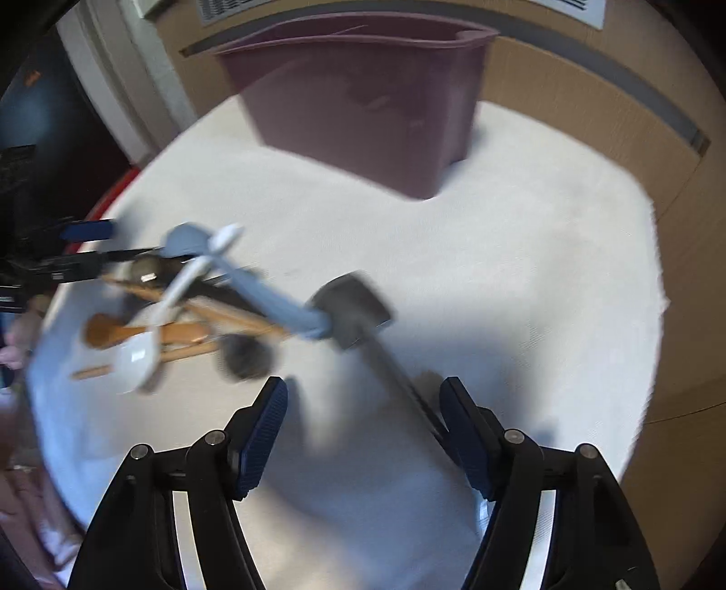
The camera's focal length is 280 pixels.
Of pixel x=453, y=174 and pixel x=504, y=443, which lies nearer to the camera?
=> pixel x=504, y=443
Could you figure out which of pixel x=540, y=457 and pixel x=545, y=229 is farther away?
=> pixel x=545, y=229
Depth reading at pixel x=402, y=440? Roughly is fine.
=> 11 cm
Say how far pixel x=540, y=457 is from pixel x=453, y=174. Roughly is fine.
=> 18 cm
Check: pixel x=247, y=185 nearer than 40 cm to camera? Write 1 for yes and 0 for no.
=> 1
